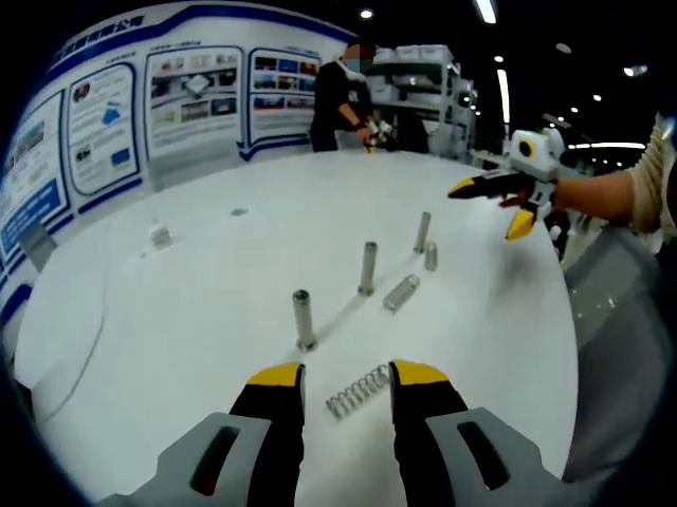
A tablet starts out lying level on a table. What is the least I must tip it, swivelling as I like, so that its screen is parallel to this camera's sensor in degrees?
57
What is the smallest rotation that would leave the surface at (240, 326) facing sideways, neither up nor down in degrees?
90
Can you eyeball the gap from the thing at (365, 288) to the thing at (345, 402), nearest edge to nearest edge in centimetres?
8.3
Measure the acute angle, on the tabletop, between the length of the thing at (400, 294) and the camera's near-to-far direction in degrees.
44
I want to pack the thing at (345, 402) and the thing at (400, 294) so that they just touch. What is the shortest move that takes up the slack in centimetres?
6.5
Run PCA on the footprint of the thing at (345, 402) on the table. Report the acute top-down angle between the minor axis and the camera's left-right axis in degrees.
52
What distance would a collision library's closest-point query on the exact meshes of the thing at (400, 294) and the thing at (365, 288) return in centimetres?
1.5
